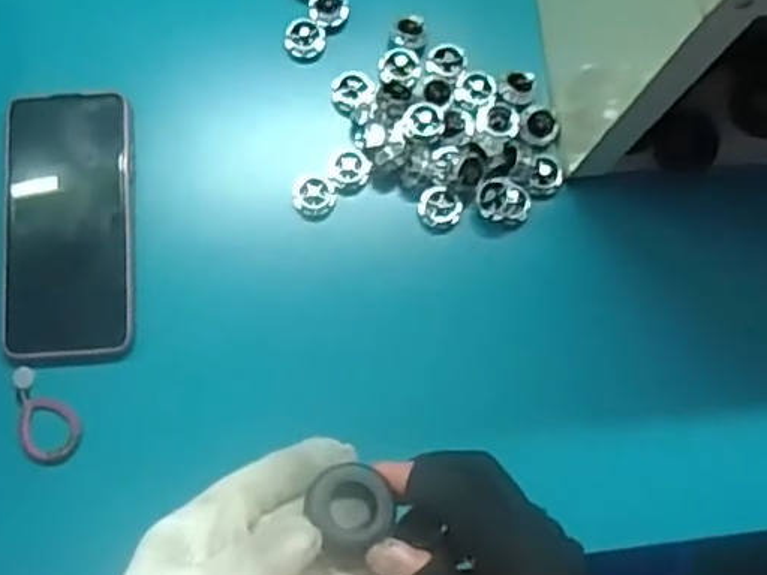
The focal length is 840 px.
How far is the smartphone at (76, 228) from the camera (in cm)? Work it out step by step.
Edges: (67, 94), (67, 362)
Physical span parallel to the image plane: about 16.6 cm
Apparent span = 362 - 94 = 268 px
Distance from the camera = focal length * physical span / apparent span = 840 * 16.6 / 268 = 52.0 cm
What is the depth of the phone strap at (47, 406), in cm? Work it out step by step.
Edges: (11, 375), (79, 445)
Physical span parallel to the image plane: about 5.8 cm
Apparent span = sqrt((79 - 11)^2 + (445 - 375)^2) = 98 px
Distance from the camera = focal length * physical span / apparent span = 840 * 5.8 / 98 = 49.7 cm
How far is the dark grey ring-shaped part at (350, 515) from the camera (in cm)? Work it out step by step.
Edges: (352, 461), (352, 569)
Physical span parallel to the image plane: about 4.7 cm
Apparent span = 569 - 461 = 108 px
Distance from the camera = focal length * physical span / apparent span = 840 * 4.7 / 108 = 36.6 cm
